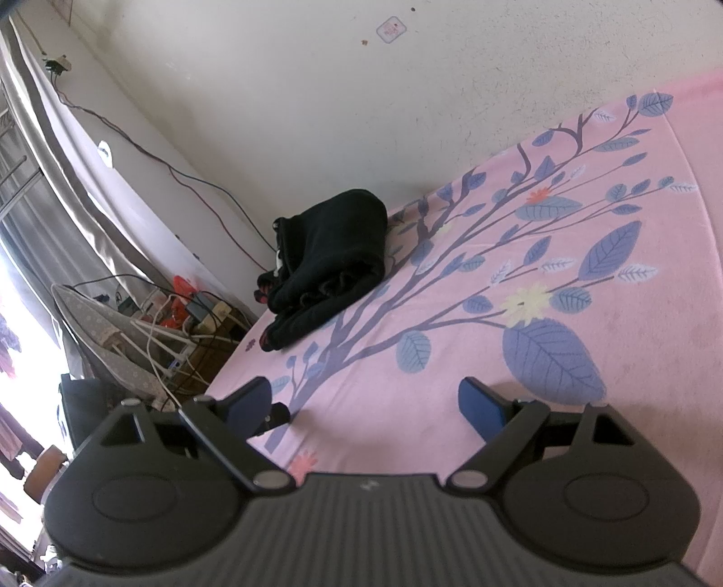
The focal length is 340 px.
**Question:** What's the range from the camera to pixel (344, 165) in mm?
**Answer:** 479 millimetres

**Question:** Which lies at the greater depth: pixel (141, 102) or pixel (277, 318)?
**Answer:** Pixel (141, 102)

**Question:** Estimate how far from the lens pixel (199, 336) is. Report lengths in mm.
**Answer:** 633 millimetres

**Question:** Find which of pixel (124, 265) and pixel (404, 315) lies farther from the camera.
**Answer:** Pixel (124, 265)

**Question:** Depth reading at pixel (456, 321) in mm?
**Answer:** 217 millimetres

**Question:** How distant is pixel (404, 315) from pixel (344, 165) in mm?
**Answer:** 310 millimetres

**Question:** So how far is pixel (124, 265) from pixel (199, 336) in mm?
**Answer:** 426 millimetres

